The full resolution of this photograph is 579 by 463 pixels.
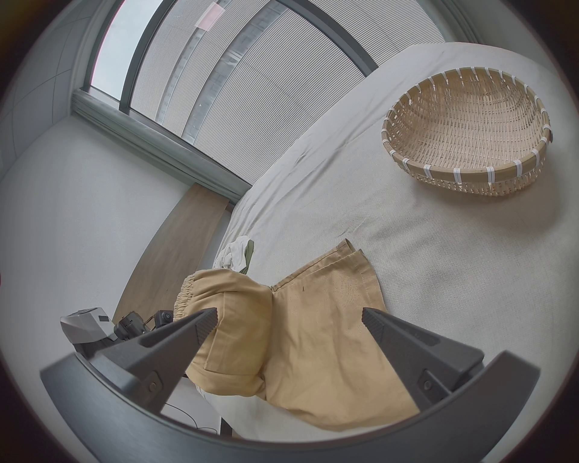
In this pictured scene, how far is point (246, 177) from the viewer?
138.1 cm

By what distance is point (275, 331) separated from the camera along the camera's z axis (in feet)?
0.941

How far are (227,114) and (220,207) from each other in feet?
2.628

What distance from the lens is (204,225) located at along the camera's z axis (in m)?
1.195

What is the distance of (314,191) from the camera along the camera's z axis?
448mm

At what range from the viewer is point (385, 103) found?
1.167 feet

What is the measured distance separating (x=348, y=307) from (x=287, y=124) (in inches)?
48.72

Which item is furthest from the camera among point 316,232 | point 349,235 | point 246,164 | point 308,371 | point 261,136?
point 246,164

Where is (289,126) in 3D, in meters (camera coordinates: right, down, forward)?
(0.006, -0.794, 1.040)

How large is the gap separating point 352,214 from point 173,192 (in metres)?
1.482

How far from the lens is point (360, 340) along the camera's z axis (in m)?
0.160

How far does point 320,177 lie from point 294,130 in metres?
0.857

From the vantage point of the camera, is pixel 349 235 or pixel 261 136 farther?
pixel 261 136

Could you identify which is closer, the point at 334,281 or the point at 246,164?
the point at 334,281

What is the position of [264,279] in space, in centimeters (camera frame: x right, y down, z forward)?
(-7.1, 13.5, 43.8)

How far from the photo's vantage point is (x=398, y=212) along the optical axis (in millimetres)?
208

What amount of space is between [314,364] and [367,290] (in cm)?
13.8

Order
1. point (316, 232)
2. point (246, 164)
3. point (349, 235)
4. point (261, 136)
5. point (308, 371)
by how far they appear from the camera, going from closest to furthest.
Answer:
point (308, 371)
point (349, 235)
point (316, 232)
point (261, 136)
point (246, 164)

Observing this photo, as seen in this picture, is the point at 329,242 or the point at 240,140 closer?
the point at 329,242

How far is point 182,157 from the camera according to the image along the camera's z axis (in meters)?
1.094

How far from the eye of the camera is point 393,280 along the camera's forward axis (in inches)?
6.88

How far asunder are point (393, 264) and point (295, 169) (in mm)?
590

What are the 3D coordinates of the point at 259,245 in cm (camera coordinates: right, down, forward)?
(-11.1, 5.1, 58.1)
